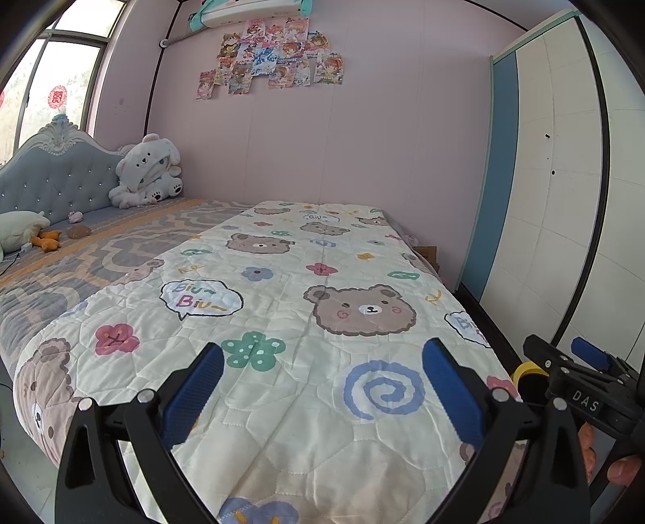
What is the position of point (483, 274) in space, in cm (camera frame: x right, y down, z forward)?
(110.3, 0.1, 143.9)

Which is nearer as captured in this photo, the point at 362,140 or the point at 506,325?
the point at 506,325

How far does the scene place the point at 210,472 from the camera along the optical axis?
0.147m

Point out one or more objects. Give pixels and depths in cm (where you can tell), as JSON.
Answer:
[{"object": "bin", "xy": [528, 369]}, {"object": "grey headboard", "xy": [48, 177]}, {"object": "bear-print quilt", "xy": [306, 323], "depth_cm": 42.6}]

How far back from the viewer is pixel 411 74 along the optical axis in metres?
1.274

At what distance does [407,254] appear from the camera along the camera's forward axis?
897 mm

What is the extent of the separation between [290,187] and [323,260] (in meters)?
1.187

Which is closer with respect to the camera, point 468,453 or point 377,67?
point 468,453

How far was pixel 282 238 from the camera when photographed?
91.7 centimetres

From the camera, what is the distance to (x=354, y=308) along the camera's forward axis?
0.482m

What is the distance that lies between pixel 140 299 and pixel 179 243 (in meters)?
0.477

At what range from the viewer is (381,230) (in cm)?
123.6

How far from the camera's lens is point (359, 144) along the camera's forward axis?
5.118ft

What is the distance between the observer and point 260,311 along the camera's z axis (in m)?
0.442

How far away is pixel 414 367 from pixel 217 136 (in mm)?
2050

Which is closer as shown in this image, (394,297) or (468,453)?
(468,453)

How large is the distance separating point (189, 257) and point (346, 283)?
0.449m

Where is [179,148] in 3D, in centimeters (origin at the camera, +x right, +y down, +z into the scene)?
(-125.5, -110.2, 169.4)
